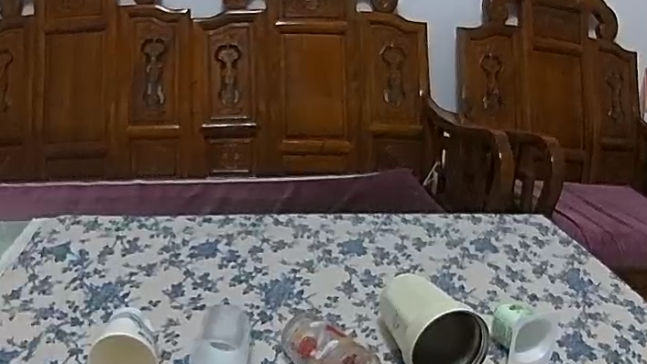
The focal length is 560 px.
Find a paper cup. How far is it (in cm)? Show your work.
Position in the image: (123, 360)
Edges: (89, 351), (157, 351)
Apparent size = 157 - 89 = 68 px
Real size ~ 6.9 cm
Distance = focal length * real size / apparent size = 560 * 6.9 / 68 = 56.8 cm
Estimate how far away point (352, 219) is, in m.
0.993
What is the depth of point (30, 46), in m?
1.581
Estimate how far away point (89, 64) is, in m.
1.593
